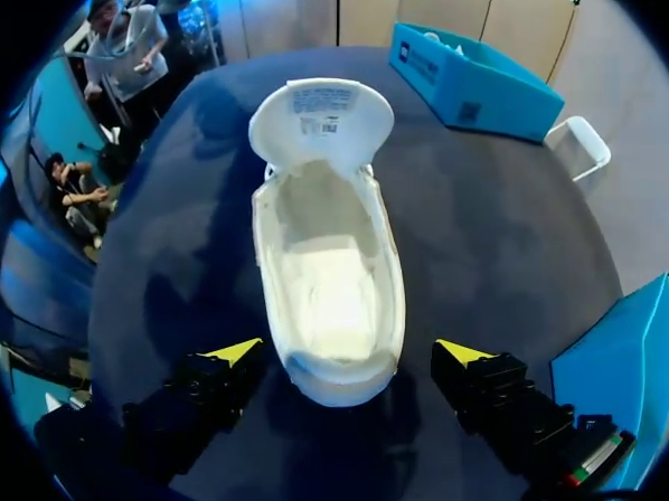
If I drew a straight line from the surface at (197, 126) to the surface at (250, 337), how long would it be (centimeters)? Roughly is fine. 43
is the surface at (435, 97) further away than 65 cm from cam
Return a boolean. False
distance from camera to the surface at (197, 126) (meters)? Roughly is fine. 0.38
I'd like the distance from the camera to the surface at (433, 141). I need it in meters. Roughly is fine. 0.33
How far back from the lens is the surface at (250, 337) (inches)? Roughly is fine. 8
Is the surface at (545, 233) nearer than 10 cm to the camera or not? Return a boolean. False
